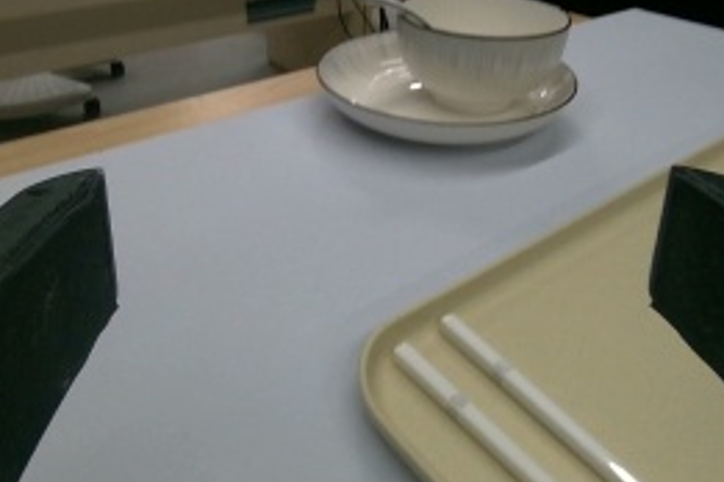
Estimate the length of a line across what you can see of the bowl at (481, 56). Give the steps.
Actual size ≈ 10.0 cm
Edge pixels: (400, 51), (561, 51)
Size in pixels = 561 - 400 = 161 px
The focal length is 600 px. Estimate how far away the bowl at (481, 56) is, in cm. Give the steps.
Depth = focal length × actual size / size in pixels = 600 × 10.0 / 161 = 37.3 cm
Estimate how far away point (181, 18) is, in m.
1.451
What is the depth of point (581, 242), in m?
0.292
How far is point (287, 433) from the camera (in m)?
0.208
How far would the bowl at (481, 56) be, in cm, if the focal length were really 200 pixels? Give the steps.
Depth = focal length × actual size / size in pixels = 200 × 10.0 / 161 = 12.4 cm
